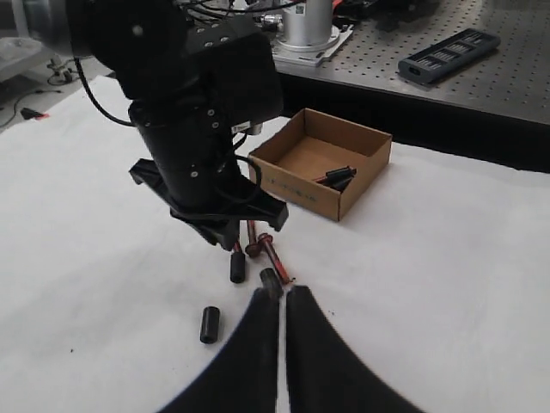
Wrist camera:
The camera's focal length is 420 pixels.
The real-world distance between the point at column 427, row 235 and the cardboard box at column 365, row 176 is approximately 4.3 inches.
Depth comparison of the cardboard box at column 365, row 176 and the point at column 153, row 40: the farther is the cardboard box at column 365, row 176.
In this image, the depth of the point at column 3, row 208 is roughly 24.1 inches.
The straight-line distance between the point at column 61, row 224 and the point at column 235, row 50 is 16.3 inches.
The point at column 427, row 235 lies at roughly 20.4 inches from the camera.
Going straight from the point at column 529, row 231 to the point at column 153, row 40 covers 18.7 inches.
